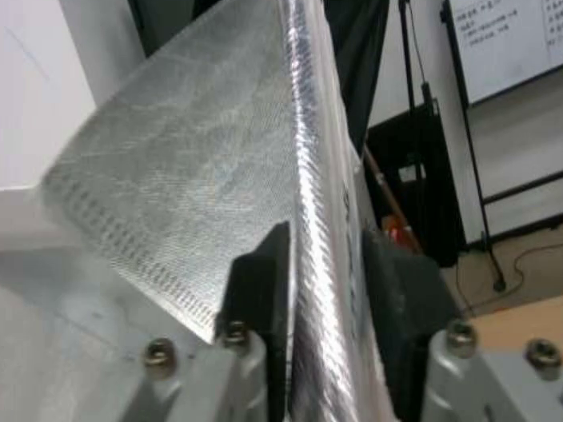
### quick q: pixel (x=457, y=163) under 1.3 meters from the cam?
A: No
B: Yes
A

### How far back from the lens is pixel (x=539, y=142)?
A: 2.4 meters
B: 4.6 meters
A

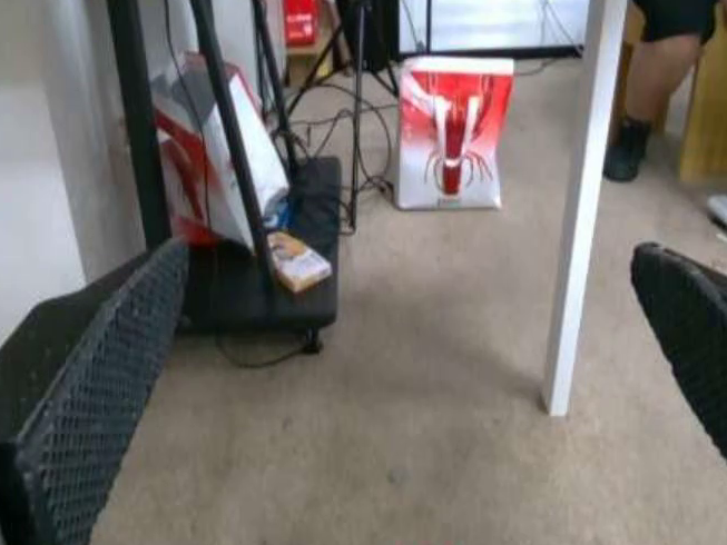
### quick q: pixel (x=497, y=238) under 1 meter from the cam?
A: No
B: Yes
A

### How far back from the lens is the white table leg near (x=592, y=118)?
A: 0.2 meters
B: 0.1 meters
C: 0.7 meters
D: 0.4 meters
C

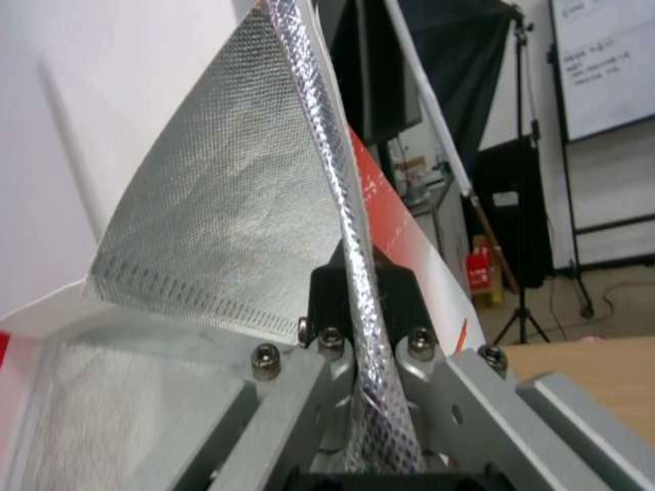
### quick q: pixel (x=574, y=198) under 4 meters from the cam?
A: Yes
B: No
A

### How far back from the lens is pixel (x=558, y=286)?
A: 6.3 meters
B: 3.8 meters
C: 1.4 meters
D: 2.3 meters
D

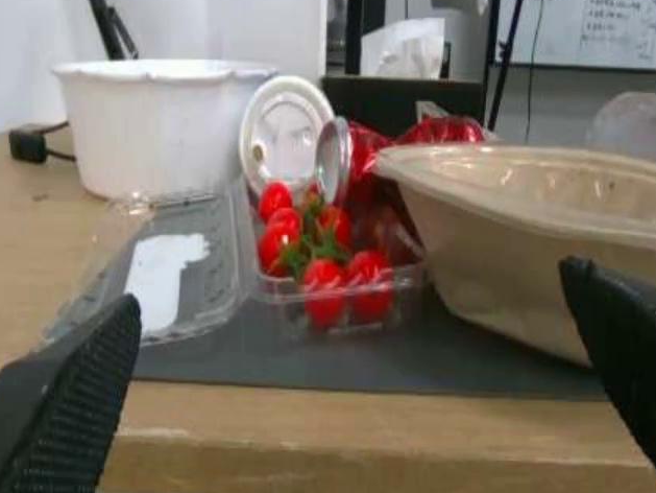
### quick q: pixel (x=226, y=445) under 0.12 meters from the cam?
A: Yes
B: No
B

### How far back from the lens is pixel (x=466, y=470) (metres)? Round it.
0.2 meters

